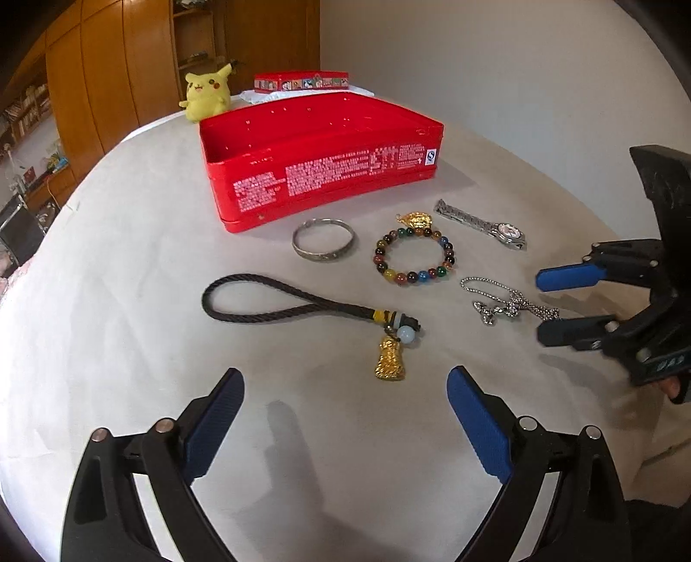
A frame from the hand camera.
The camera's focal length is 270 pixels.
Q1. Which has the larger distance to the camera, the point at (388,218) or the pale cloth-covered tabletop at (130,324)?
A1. I think the point at (388,218).

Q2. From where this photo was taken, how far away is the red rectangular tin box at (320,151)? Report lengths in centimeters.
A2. The red rectangular tin box at (320,151) sits about 20 centimeters away.

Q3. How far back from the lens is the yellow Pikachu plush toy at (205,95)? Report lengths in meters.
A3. Its depth is about 0.45 meters.

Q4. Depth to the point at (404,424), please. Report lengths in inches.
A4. Estimated at 5 inches.

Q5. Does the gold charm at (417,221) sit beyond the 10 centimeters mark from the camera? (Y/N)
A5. Y

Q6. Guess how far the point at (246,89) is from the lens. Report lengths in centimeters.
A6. Approximately 186 centimeters.

